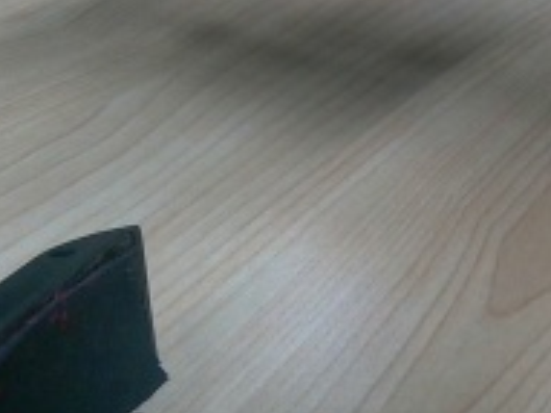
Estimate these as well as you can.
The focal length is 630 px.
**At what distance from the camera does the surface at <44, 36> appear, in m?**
0.232

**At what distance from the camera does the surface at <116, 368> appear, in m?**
0.078

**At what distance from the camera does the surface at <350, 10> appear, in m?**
0.235

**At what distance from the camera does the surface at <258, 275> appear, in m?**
0.152

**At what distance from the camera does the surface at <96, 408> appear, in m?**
0.074

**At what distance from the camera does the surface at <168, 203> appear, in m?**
0.171

